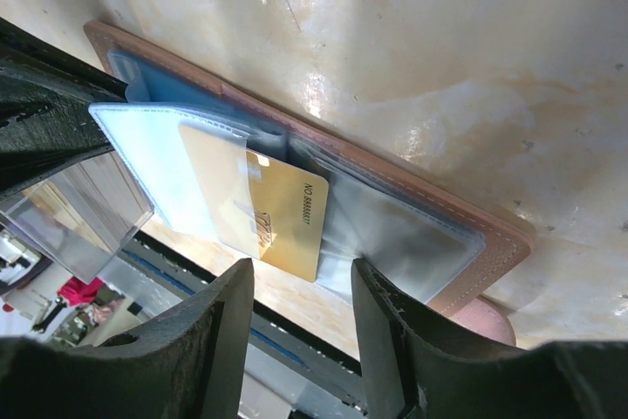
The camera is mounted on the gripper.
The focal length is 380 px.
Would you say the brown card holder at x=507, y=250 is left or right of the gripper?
Should be right.
